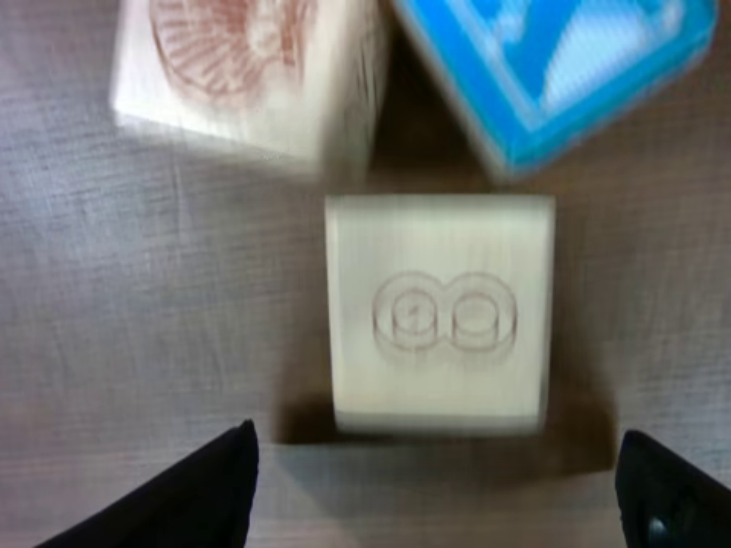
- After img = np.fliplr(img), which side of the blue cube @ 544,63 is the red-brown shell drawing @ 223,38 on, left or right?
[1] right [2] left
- [1]
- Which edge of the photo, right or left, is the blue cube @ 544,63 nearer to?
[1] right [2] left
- [1]
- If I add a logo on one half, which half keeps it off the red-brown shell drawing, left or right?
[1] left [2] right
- [2]
